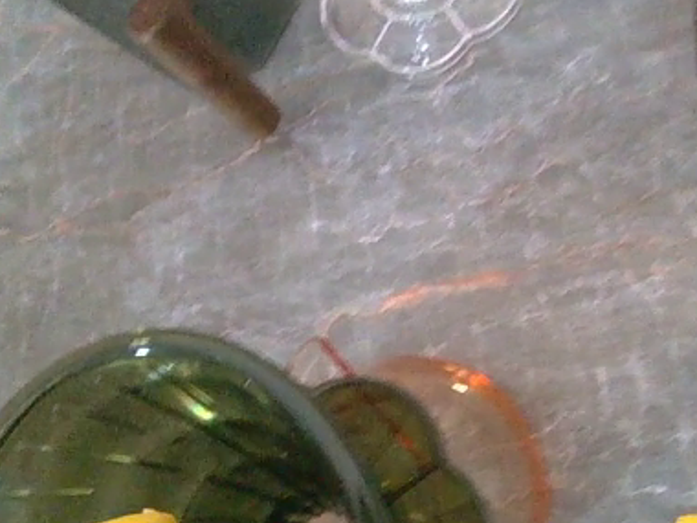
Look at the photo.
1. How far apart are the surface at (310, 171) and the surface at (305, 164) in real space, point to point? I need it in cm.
Approx. 0.5 cm.
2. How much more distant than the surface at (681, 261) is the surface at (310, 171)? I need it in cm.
Approx. 7.6 cm.
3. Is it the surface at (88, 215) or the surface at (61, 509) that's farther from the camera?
The surface at (88, 215).
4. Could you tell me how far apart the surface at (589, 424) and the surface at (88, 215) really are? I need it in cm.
Approx. 26.8 cm.
